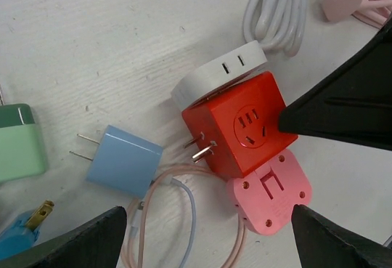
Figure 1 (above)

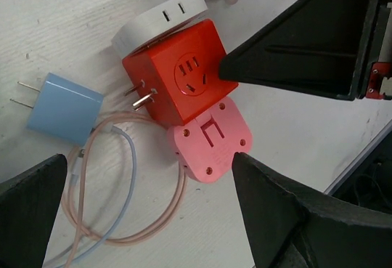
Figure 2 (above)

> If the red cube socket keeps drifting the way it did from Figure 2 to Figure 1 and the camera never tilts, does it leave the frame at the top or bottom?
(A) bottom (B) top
(A)
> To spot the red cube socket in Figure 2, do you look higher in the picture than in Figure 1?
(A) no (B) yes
(B)
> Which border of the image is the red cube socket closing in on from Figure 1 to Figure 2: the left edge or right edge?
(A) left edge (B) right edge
(A)
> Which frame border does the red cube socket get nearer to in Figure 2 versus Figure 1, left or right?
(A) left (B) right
(A)
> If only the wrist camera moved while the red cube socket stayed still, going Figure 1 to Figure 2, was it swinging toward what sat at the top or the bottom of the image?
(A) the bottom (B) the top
(A)
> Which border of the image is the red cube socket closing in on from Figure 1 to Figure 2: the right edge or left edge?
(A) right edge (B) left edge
(B)
